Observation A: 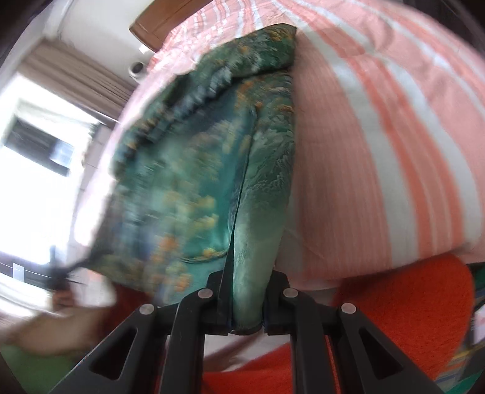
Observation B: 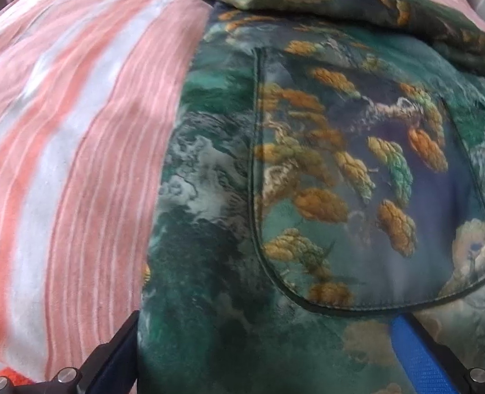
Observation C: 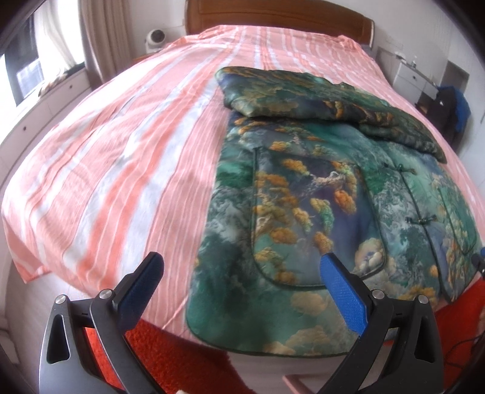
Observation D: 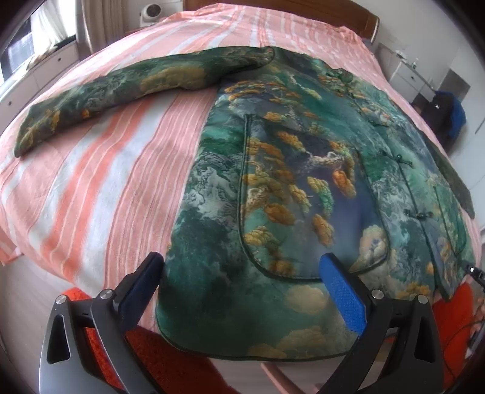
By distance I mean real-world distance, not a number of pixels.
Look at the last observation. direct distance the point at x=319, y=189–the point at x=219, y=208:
3.2 inches
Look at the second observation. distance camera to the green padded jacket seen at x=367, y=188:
4.5 inches
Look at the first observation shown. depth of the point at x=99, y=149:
72.5 inches
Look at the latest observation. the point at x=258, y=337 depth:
3.6 inches
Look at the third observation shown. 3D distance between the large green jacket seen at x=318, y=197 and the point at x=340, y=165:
2.6 inches
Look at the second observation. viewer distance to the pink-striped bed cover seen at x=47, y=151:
5.6 inches
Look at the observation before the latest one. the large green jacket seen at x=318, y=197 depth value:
6.8 inches
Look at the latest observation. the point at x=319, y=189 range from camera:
5.6 inches
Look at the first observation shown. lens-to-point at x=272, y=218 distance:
3.8 inches
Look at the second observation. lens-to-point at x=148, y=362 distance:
3.0 inches
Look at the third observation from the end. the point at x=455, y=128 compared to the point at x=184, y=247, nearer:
the point at x=184, y=247
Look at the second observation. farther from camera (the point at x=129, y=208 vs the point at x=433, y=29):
the point at x=433, y=29
